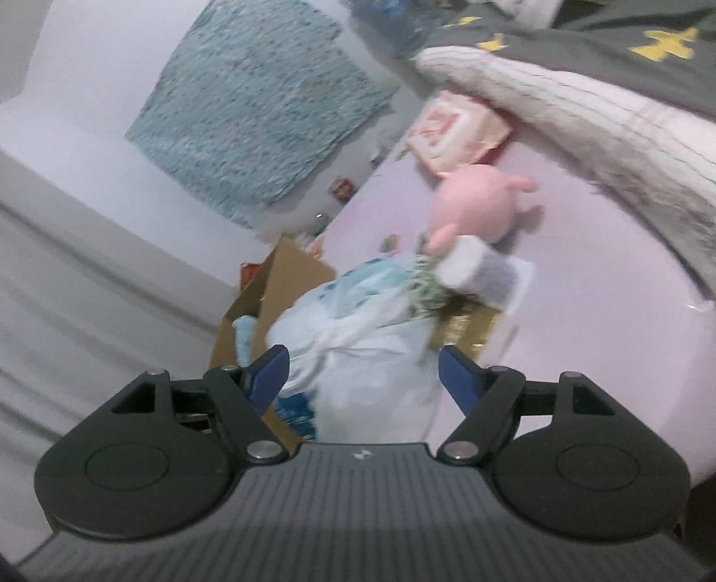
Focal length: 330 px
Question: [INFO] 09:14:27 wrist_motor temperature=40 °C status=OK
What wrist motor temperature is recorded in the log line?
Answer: 40 °C

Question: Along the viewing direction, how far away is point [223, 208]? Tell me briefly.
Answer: It's 203.1 cm away.

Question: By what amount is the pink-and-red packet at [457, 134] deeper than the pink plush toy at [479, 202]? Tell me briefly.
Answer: Roughly 11.2 cm.

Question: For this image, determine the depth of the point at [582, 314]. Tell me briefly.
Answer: I'd estimate 20.3 cm.

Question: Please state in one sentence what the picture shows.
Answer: The picture shows a robotic gripper in front of a pale pink surface cluttered with a plastic bag, a pink toy, a packet and other small items, beside an open cardboard box and some bedding.

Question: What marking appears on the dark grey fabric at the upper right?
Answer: Yellow shapes

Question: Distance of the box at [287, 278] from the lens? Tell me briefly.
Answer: The camera is 51.9 cm from the box at [287, 278].

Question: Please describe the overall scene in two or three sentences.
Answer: A black two-fingered gripper with blue pads extends over a pale pink surface holding a pink rounded toy, a red-and-white packet, a pale plastic bag and several small items. An open cardboard box stands to the left, with a light blue mat on the floor beyond it. Folded bedding lies at the upper right, and pale grey curtain-like fabric hangs at the left.

